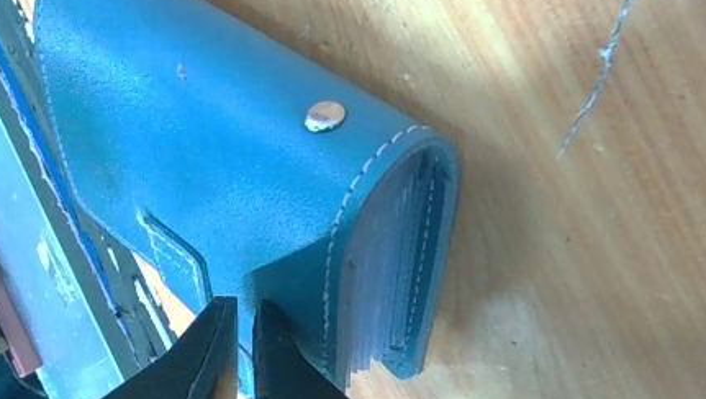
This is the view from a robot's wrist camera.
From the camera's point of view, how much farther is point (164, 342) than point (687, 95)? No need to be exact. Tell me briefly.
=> 22 cm.
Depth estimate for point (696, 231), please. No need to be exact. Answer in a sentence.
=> It's about 10 cm away.
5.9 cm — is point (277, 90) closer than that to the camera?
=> Nope.
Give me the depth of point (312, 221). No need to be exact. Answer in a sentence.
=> It's about 11 cm away.
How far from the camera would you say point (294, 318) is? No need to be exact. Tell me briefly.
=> Close to 13 cm.
